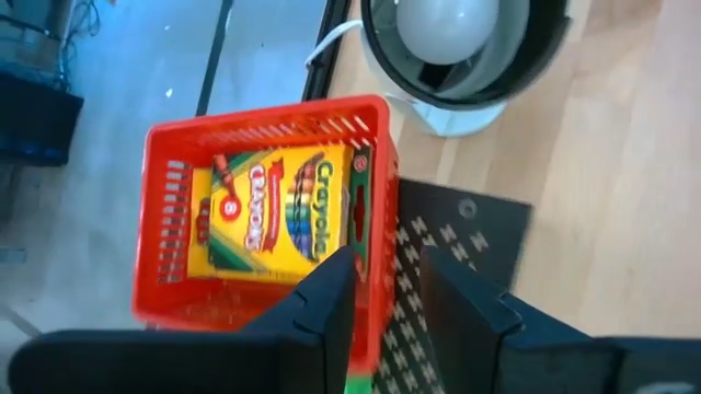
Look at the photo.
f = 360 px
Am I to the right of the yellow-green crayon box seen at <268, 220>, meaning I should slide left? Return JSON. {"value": true}
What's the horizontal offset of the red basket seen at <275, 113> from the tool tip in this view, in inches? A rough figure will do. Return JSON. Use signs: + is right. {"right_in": -2}
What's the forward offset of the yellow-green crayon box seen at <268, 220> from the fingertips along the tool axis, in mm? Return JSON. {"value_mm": 92}
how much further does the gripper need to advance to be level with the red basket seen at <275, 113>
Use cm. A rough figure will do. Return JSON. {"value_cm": 8}
